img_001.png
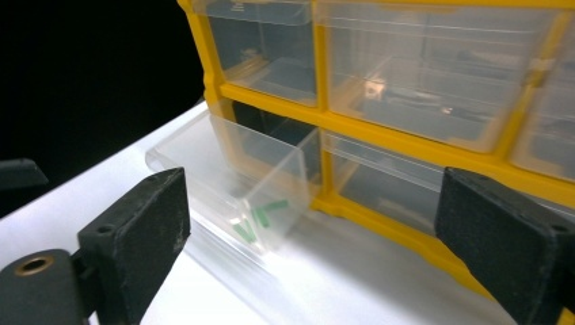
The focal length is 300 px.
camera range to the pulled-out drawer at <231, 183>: 34.2 cm.
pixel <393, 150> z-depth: 20.5 cm.
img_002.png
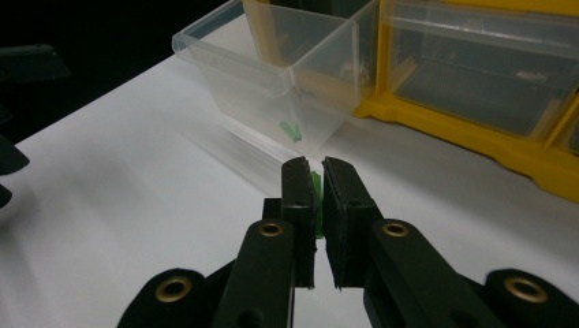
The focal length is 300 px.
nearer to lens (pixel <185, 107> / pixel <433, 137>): Pixel <433, 137>.
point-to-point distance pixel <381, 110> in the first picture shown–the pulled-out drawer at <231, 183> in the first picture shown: 20.1 cm.
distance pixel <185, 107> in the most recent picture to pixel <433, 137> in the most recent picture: 26.6 cm.
